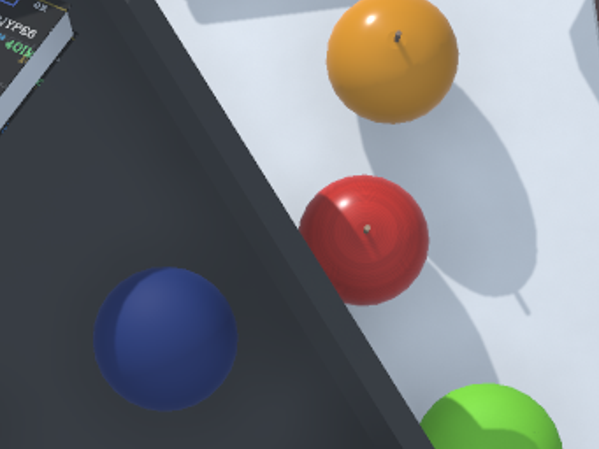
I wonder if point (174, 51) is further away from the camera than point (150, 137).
no

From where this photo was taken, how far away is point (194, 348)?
55.2 cm

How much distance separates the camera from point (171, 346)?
54.9 cm

